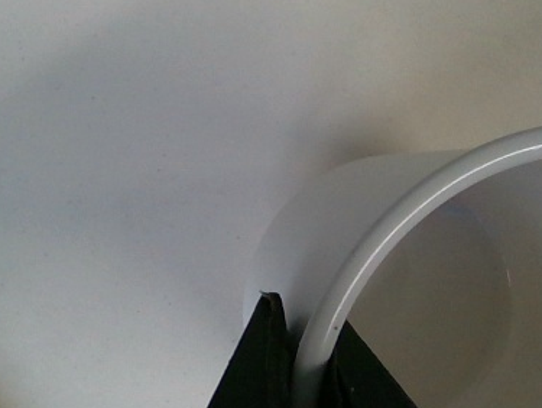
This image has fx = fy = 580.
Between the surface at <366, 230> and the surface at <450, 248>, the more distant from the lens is the surface at <450, 248>.
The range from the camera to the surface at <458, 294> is 17.4 cm.
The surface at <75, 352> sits 18.2 cm from the camera.
